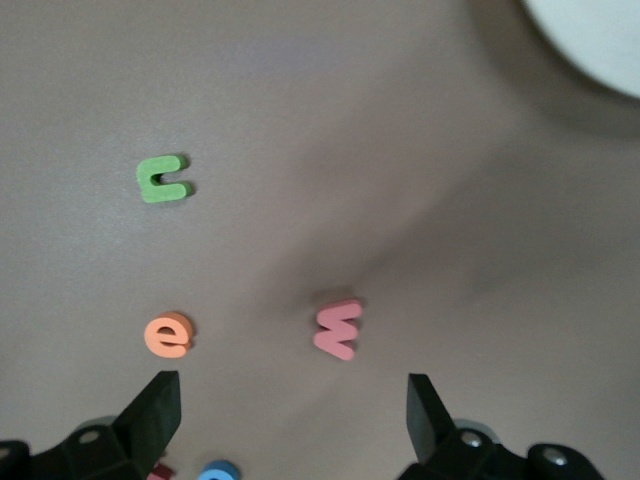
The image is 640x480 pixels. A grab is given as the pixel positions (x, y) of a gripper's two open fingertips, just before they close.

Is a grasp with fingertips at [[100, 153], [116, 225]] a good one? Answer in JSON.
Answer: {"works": false, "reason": "misses"}

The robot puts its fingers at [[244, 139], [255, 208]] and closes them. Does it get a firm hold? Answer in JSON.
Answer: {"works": false, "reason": "misses"}

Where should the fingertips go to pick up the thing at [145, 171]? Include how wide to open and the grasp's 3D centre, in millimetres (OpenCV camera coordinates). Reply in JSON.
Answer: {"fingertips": [[124, 185], [207, 171]], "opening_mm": 46, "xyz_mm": [-84, -34, 206]}

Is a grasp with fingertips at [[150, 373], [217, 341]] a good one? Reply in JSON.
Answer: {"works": false, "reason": "slips"}

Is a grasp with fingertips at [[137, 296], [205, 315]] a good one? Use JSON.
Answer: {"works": false, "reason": "slips"}

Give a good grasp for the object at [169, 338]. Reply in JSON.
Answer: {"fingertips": [[138, 308], [205, 355]]}

